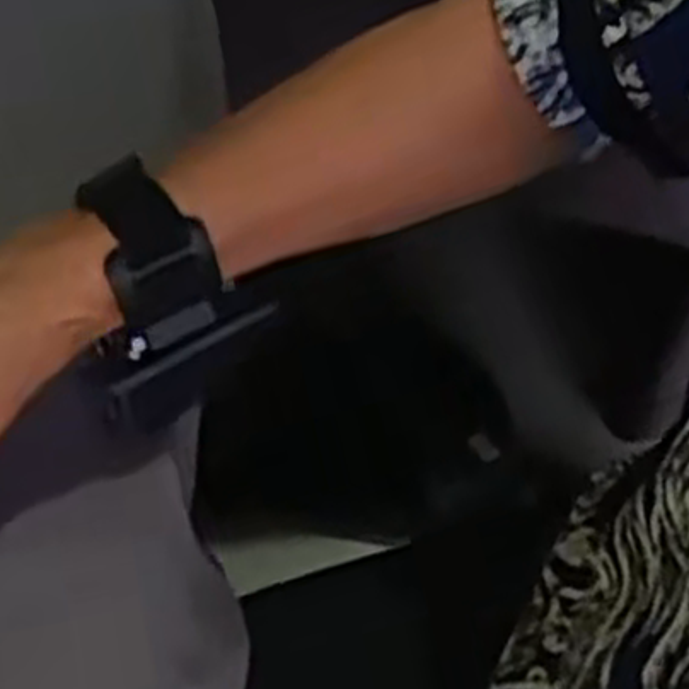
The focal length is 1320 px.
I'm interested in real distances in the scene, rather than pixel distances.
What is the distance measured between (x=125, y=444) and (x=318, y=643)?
0.131 meters

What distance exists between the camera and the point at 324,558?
1.030 metres

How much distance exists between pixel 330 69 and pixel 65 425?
15.2 cm

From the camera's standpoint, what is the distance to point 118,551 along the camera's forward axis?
45.5 centimetres

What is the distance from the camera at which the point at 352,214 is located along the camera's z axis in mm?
443

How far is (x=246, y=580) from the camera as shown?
1022 mm

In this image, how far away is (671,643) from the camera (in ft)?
1.072

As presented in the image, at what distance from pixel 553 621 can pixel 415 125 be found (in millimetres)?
173

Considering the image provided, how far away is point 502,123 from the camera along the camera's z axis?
1.422 feet

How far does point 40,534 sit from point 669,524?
22.0 centimetres

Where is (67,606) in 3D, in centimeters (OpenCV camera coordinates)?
(-8.9, 8.4, 44.2)

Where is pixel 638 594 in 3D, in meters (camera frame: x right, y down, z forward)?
(0.080, 0.067, 0.362)

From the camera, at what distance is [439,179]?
0.443 meters

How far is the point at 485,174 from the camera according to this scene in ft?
1.465

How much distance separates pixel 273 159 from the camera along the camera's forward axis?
428 millimetres

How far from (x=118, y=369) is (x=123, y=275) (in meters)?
0.046

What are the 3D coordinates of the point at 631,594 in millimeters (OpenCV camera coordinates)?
(79, 68, 368)
